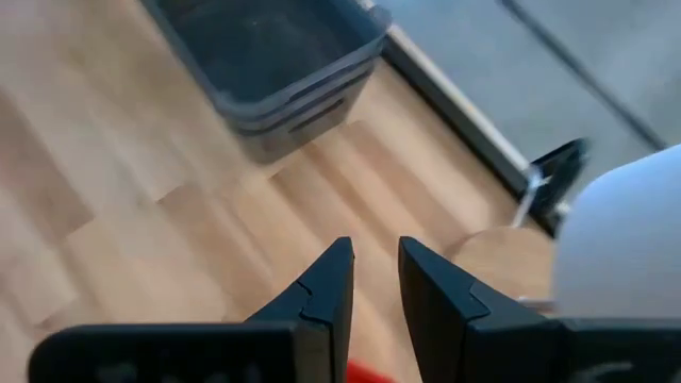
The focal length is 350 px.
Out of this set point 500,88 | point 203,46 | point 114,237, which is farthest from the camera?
point 500,88

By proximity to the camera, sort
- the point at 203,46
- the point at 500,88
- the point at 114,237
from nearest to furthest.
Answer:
the point at 114,237 → the point at 203,46 → the point at 500,88

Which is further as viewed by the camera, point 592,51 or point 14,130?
point 592,51

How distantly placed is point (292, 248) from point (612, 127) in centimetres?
178.3

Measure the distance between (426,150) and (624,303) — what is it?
0.250 m

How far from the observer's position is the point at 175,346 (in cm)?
3.5

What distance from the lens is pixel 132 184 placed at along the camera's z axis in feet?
1.025

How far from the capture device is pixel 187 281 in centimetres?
29.7

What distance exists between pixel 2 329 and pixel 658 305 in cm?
41.1

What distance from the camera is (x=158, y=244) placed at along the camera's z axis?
11.89 inches

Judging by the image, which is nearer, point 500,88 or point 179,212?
point 179,212

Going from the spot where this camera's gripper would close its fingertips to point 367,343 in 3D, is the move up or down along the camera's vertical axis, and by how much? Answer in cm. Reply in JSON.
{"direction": "down", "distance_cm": 11.5}

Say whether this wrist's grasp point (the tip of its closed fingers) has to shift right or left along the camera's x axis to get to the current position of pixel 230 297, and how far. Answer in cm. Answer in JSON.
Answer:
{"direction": "left", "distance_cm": 11.0}

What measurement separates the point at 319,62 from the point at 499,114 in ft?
4.397

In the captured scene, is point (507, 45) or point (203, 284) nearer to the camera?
point (203, 284)

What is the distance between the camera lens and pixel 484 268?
12.94 inches

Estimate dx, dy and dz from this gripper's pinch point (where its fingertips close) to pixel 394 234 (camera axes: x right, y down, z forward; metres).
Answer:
(0.038, 0.022, 0.228)

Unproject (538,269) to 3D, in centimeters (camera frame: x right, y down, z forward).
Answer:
(18.4, 7.3, 32.6)

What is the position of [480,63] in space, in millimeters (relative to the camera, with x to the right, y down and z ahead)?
(603, -576, 1529)

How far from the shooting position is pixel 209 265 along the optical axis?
11.95 inches

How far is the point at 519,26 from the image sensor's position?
5.367ft

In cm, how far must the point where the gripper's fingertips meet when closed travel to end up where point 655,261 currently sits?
10.8

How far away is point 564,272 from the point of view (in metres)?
0.155

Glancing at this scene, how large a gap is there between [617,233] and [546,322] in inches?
5.24

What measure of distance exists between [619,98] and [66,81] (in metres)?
2.030

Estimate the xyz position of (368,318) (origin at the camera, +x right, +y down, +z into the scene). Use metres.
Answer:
(0.022, 0.114, 0.312)

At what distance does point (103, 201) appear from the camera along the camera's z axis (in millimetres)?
304
